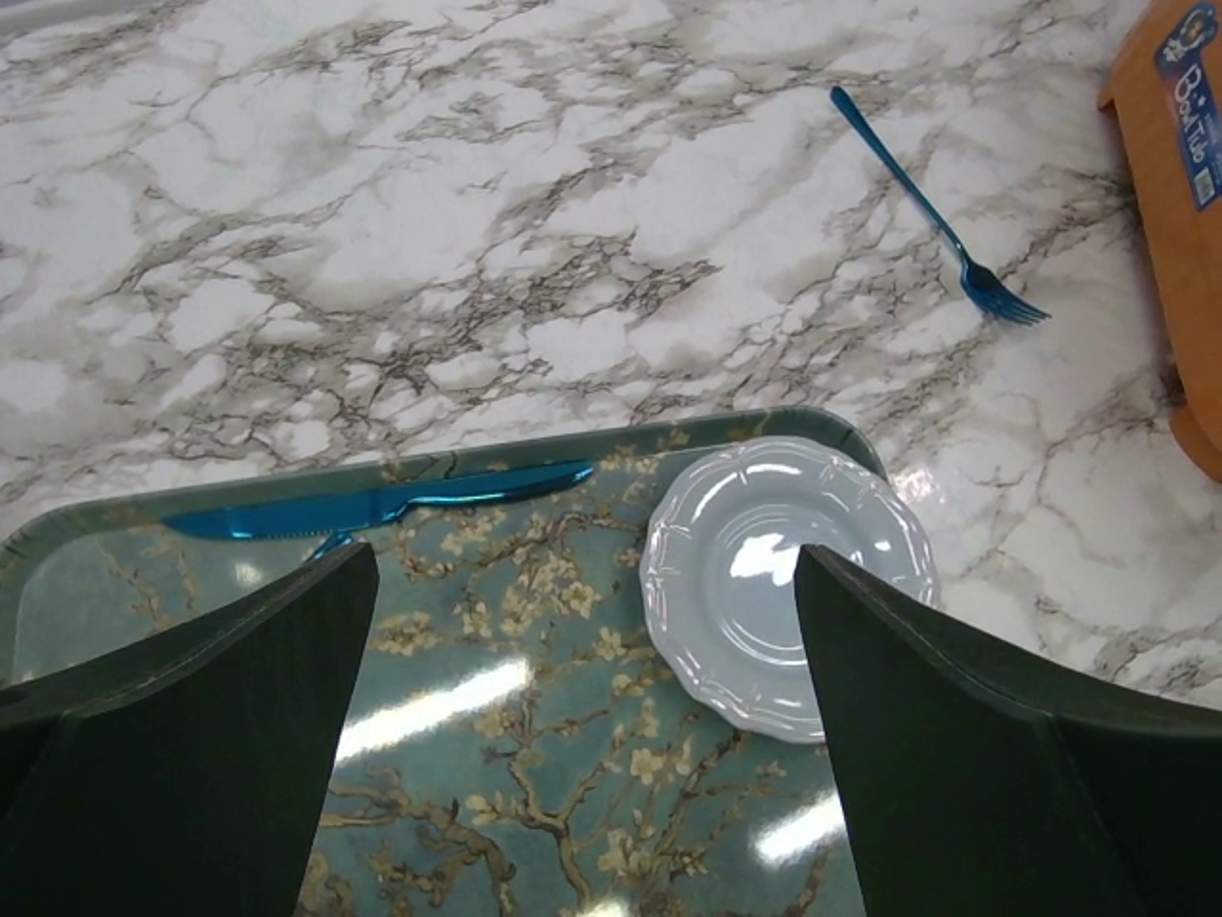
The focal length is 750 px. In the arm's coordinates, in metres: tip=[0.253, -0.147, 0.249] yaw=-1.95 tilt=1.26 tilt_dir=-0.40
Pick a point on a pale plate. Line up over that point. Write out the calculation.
Pale plate: at (732, 524)
Spot straight below the gripper: (572, 685)
Error right in the picture ≈ 0.080 m
Error up in the picture ≈ 0.078 m
Picture right, in the arm's axes = (cos(yaw), sin(yaw)) = (cos(-1.95), sin(-1.95)) = (-0.370, -0.929)
Picture up, in the arm's axes = (-sin(yaw), cos(yaw)) = (0.929, -0.370)
Move = error right × picture right + error up × picture up = 0.080 × (-0.370, -0.929) + 0.078 × (0.929, -0.370) = (0.043, -0.103) m
New position = tip + move = (0.253, -0.147) + (0.043, -0.103) = (0.296, -0.250) m
Length of the move = √(0.043² + (-0.103)²) = 0.112 m
Lined up before the move (within 0.02 m)? 0.112 ≥ 0.02, so no
